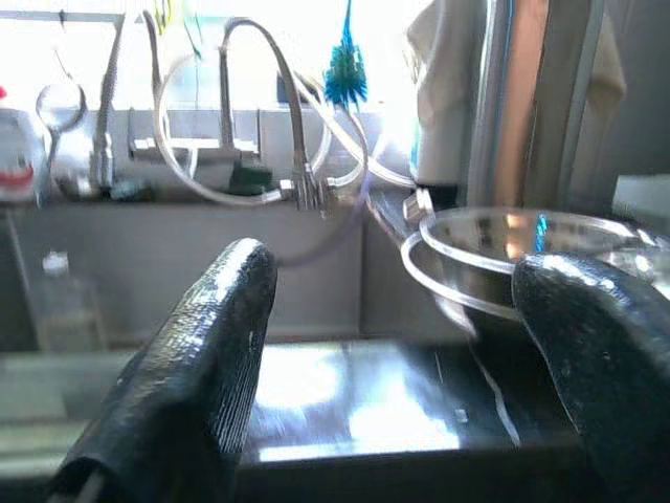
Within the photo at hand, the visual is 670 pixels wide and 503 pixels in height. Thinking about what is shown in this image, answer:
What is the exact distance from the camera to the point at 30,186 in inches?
23.72

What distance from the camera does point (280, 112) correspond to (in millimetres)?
649

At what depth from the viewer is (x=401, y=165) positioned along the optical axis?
2.225 ft

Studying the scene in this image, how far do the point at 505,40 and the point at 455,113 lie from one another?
117mm

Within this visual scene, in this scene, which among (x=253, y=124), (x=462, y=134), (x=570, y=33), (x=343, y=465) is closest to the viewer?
(x=343, y=465)

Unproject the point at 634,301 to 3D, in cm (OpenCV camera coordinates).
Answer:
(4.7, 0.9, 6.6)

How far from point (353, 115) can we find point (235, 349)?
1.750 feet

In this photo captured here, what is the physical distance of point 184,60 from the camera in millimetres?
586

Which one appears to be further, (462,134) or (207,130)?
(207,130)

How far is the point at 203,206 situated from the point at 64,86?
0.270m

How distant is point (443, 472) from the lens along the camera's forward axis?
0.173 m

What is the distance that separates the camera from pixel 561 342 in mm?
80

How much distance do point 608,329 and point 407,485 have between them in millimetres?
138

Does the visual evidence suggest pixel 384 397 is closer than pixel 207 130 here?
Yes

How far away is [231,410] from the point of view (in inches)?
2.56

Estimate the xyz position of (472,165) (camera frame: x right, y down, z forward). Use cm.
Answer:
(15.5, -9.3, 48.1)

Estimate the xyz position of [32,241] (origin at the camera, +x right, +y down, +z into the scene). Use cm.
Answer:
(-46.2, -0.7, 62.9)

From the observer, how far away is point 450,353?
9.05 inches

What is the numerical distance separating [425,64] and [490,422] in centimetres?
49.1

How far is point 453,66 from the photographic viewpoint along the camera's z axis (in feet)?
1.691

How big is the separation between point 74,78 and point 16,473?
2.066ft

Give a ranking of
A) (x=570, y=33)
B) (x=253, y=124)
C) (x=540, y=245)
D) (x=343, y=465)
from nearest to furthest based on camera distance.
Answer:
(x=343, y=465), (x=540, y=245), (x=570, y=33), (x=253, y=124)
